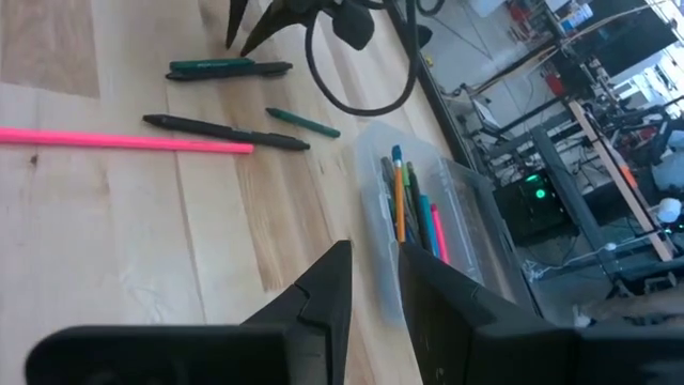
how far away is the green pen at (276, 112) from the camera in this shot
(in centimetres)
32.9 cm
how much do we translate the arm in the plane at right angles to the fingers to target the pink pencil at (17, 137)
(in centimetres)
left 18.5 cm; up 1.9 cm
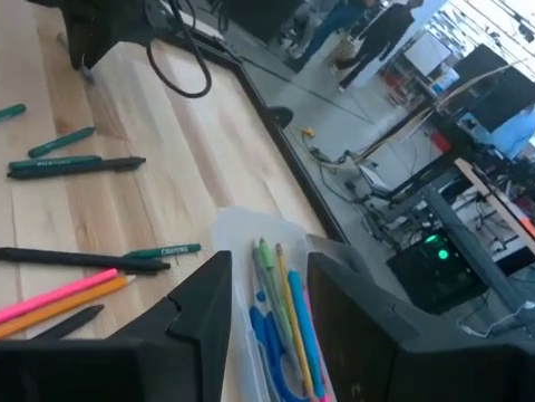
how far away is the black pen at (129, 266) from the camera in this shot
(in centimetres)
30.7 cm
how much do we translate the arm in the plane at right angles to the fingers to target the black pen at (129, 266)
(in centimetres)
left 10.1 cm; down 10.2 cm
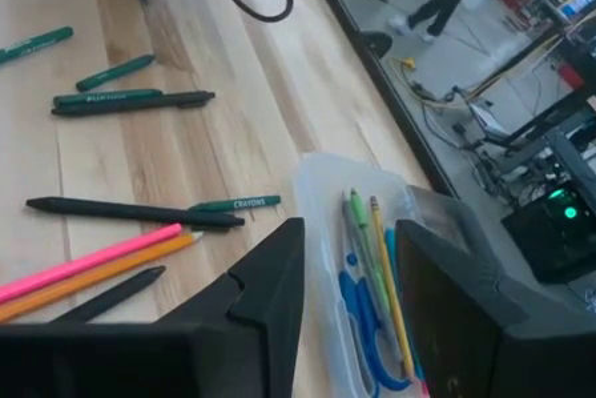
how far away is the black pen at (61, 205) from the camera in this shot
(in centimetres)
25.4 cm
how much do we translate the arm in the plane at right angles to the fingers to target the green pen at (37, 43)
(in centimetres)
left 21.1 cm; up 2.7 cm
